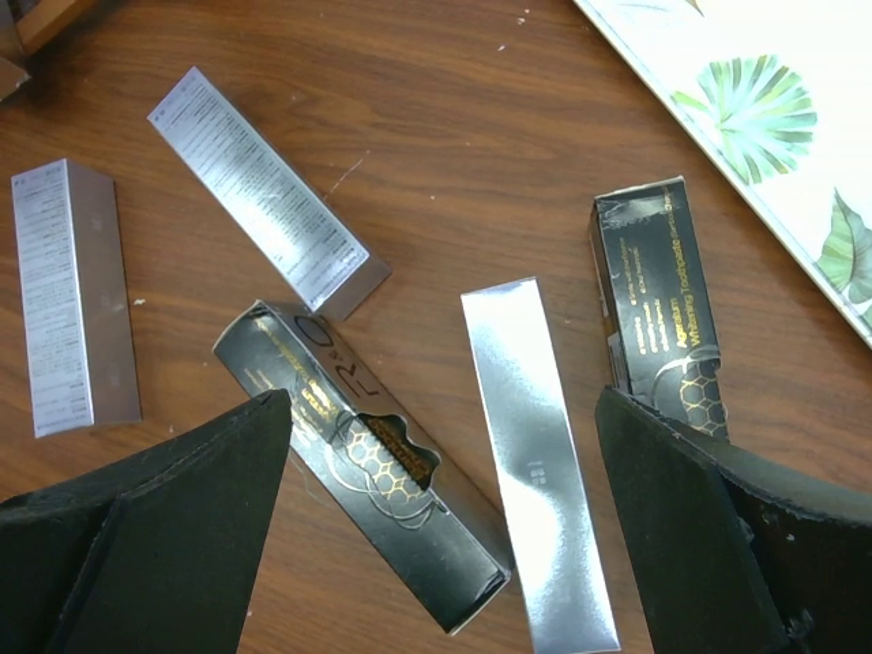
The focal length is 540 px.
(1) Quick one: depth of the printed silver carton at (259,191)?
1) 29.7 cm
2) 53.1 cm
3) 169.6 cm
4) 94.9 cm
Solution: 1) 29.7 cm
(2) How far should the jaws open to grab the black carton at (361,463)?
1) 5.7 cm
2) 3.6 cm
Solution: 1) 5.7 cm
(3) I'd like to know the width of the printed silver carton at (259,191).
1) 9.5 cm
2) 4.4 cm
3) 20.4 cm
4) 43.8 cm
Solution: 2) 4.4 cm
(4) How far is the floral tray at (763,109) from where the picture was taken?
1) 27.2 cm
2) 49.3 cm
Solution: 1) 27.2 cm
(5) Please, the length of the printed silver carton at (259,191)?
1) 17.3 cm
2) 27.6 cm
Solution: 1) 17.3 cm
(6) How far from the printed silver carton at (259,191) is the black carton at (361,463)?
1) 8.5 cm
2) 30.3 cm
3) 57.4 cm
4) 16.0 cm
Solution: 4) 16.0 cm
